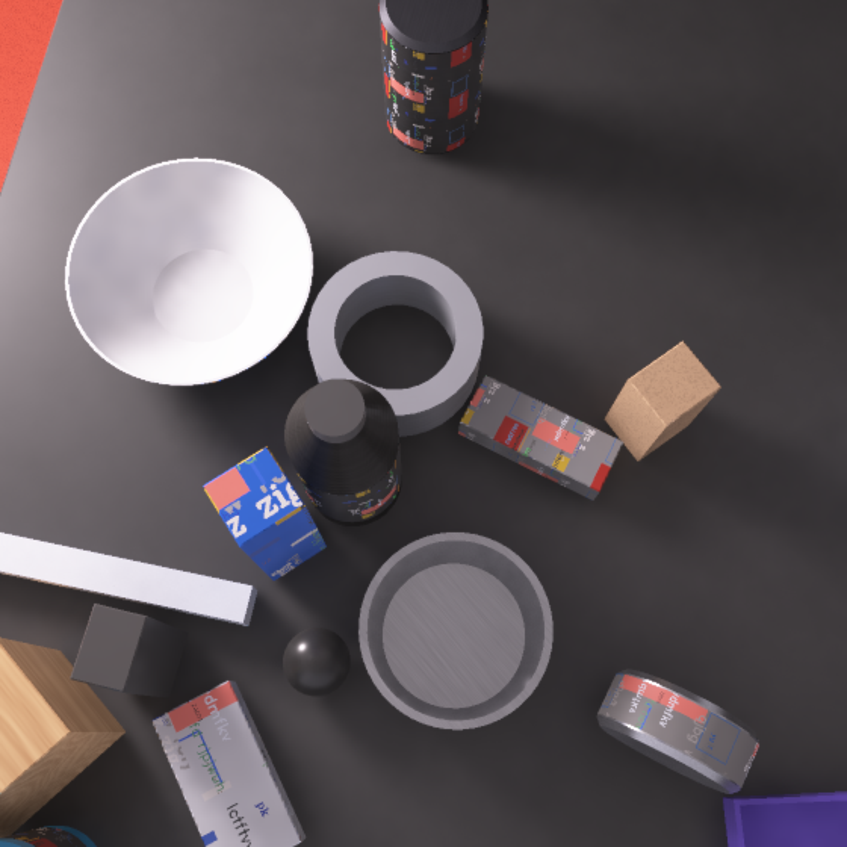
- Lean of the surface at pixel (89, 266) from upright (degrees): 39 deg
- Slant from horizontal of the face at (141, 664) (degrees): 90 deg
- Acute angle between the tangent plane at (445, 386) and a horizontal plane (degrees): 1 deg
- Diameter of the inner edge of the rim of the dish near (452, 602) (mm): 102 mm
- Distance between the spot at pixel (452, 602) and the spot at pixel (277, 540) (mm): 135 mm
